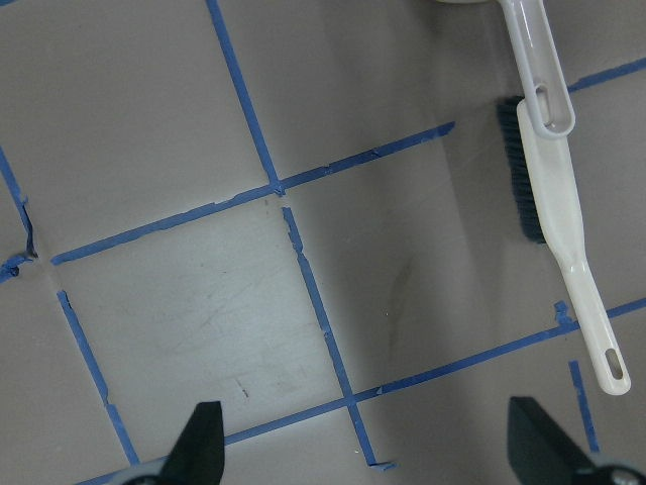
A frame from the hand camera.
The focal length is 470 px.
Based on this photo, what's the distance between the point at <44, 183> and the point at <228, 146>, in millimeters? 180 mm or so.
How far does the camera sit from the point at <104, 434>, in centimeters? I'd estimate 49.3 cm.
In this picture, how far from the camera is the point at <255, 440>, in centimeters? It's roughly 50.2 cm from the lens.
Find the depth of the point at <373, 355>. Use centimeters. Approximately 49.3 cm.
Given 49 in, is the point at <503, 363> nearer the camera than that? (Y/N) Y.
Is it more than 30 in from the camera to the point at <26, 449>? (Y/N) N.
